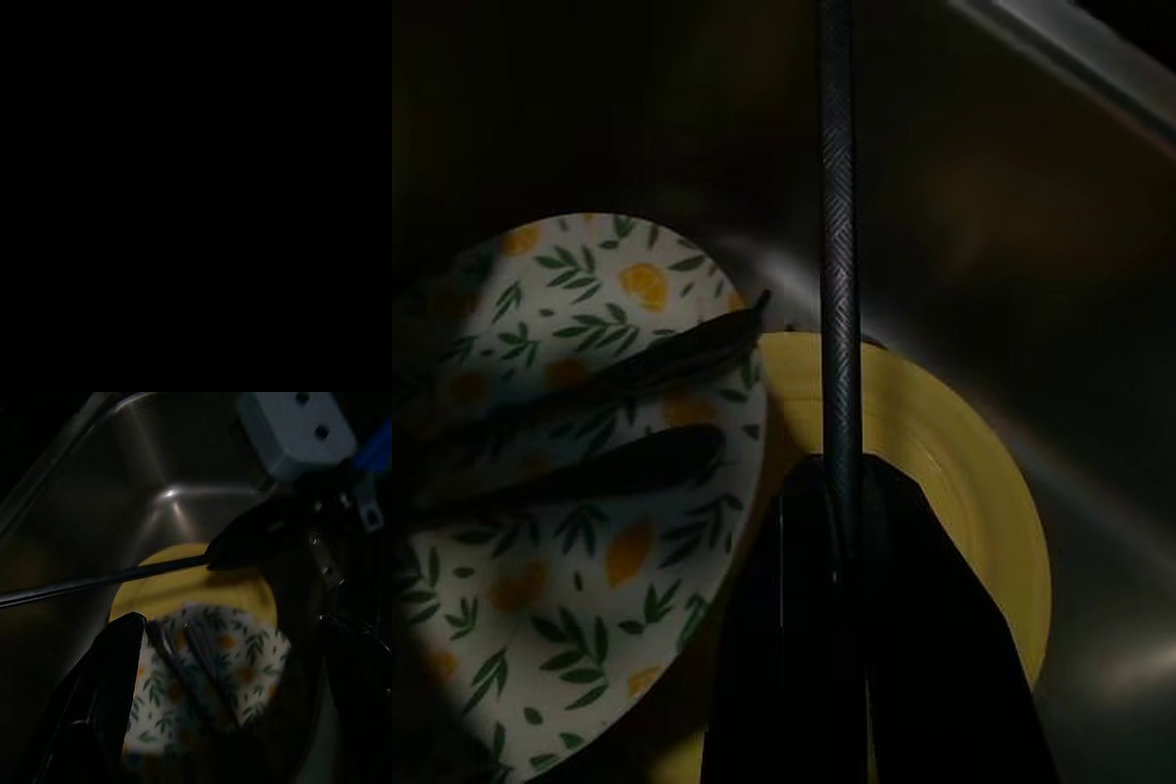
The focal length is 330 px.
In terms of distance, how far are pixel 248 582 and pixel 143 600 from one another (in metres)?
0.134

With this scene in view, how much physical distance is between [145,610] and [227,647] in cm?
15.3

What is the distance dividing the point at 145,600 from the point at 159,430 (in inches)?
10.71

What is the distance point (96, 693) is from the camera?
7.3 cm

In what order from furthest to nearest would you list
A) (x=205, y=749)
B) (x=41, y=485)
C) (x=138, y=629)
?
(x=41, y=485) → (x=205, y=749) → (x=138, y=629)

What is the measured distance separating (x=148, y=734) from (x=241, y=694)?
0.302 feet

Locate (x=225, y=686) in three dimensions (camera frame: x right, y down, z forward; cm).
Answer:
(2.7, 8.8, 30.0)

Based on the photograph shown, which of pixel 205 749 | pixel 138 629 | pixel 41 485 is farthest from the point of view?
pixel 41 485

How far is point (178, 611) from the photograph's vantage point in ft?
1.005

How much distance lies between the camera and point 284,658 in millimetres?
293

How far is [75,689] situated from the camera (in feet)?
0.242

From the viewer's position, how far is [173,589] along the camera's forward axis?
43.0 centimetres

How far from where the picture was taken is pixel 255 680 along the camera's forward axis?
0.974 feet

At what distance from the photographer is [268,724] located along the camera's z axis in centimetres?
27.9

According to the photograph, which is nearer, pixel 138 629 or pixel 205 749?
pixel 138 629

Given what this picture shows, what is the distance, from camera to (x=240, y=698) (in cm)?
29.6

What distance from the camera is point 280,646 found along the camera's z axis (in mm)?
294

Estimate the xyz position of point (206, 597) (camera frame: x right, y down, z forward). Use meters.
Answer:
(0.014, 0.011, 0.412)

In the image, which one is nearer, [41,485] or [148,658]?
[148,658]

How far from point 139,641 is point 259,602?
0.969ft

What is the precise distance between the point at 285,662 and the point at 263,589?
0.394 ft

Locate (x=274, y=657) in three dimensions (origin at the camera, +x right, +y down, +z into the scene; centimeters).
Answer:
(7.0, 6.2, 29.5)
